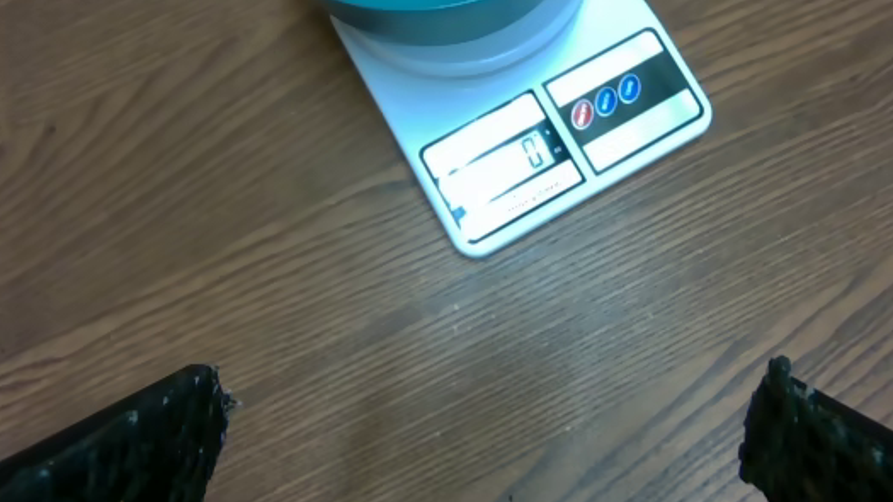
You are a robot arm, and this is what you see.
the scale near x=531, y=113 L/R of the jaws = right
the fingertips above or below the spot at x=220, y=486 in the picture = above
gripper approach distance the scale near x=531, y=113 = 204 mm
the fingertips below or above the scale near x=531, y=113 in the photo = below
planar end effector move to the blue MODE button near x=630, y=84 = right by 71 mm, up by 1 mm
